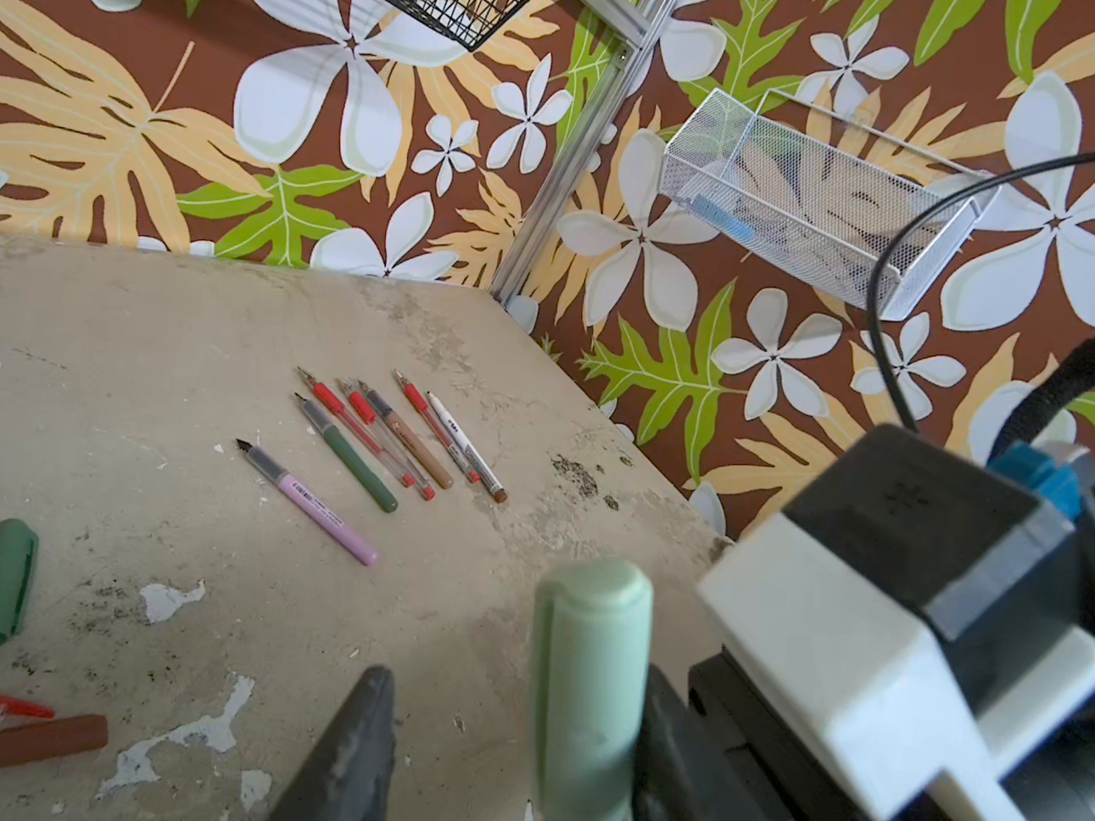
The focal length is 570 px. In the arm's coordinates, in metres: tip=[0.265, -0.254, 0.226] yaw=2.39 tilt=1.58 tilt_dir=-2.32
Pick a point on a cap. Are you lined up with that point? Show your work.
Cap: pixel (590, 650)
Spot straight below the gripper: (511, 700)
Error right in the image: about -0.002 m
Error up in the image: about -0.011 m, after correcting for the viewing angle (in raw pixels, the point is above the landing spot)
Image right, in the arm's axes = (cos(yaw), sin(yaw)) = (cos(2.39), sin(2.39)) = (-0.731, 0.683)
Image up, in the arm's axes = (-sin(yaw), cos(yaw)) = (-0.683, -0.731)
Move = error right * image right + error up * image up = -0.002 * (-0.731, 0.683) + (-0.011) * (-0.683, -0.731) = (0.009, 0.007) m
Goal = tip + move = (0.265, -0.254) + (0.009, 0.007) = (0.274, -0.247) m
Distance to move = sqrt(0.009^2 + 0.007^2) = 0.011 m
Lined up (within 0.02 m)? 0.011 < 0.02, so yes
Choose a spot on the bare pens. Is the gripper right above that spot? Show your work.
Bare pens: pixel (382, 435)
Spot straight below the gripper: (511, 700)
Error right in the image: about -0.016 m
Error up in the image: about 0.342 m
Image right, in the arm's axes = (cos(yaw), sin(yaw)) = (cos(2.39), sin(2.39)) = (-0.731, 0.683)
Image up, in the arm's axes = (-sin(yaw), cos(yaw)) = (-0.683, -0.731)
Move = error right * image right + error up * image up = -0.016 * (-0.731, 0.683) + 0.342 * (-0.683, -0.731) = (-0.222, -0.261) m
Goal = tip + move = (0.265, -0.254) + (-0.222, -0.261) = (0.043, -0.515) m
Distance to move = sqrt((-0.222)^2 + (-0.261)^2) = 0.343 m
Lined up (within 0.02 m)? 0.343 >= 0.02, so no
